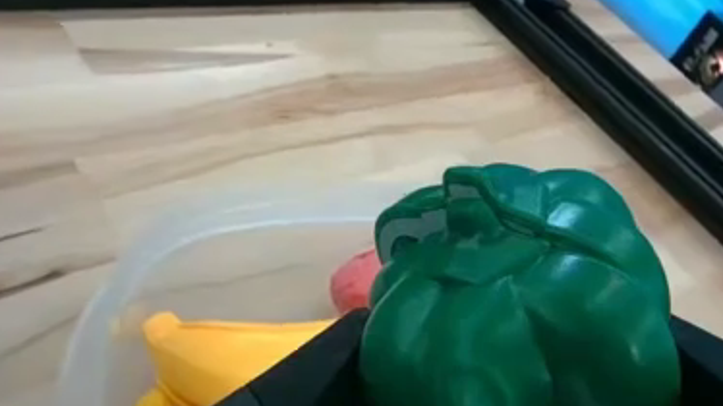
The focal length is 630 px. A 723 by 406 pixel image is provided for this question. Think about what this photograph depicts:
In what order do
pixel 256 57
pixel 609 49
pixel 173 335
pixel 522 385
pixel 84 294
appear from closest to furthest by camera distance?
pixel 522 385 → pixel 173 335 → pixel 84 294 → pixel 256 57 → pixel 609 49

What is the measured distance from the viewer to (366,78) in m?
0.376

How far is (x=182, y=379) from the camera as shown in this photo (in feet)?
0.596

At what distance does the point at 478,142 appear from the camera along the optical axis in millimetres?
369

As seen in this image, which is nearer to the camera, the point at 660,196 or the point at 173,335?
the point at 173,335

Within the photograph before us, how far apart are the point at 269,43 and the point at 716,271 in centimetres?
30.0

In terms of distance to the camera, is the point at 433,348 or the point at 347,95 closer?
the point at 433,348

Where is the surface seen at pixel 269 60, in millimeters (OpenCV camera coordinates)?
(-48, -77, 354)

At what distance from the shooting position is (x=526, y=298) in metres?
0.079

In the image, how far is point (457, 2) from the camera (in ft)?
1.627

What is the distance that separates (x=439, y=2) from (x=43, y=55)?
28.6cm

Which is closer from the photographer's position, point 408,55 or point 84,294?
point 84,294

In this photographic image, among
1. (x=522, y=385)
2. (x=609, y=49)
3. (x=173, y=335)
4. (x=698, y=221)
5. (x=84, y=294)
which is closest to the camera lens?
(x=522, y=385)

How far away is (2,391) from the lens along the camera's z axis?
7.65 inches

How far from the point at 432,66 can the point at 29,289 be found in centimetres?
27.5

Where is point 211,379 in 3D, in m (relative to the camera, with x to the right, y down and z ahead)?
(-0.041, 0.049, 0.180)

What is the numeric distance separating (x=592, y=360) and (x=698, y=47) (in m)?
2.667

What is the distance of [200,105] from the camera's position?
1.017ft

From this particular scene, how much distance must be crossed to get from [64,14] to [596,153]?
317 millimetres

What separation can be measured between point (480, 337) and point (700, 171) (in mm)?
410

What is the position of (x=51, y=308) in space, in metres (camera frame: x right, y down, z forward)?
(-0.100, 0.035, 0.217)

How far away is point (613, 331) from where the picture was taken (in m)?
0.074

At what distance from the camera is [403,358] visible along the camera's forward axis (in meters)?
0.083
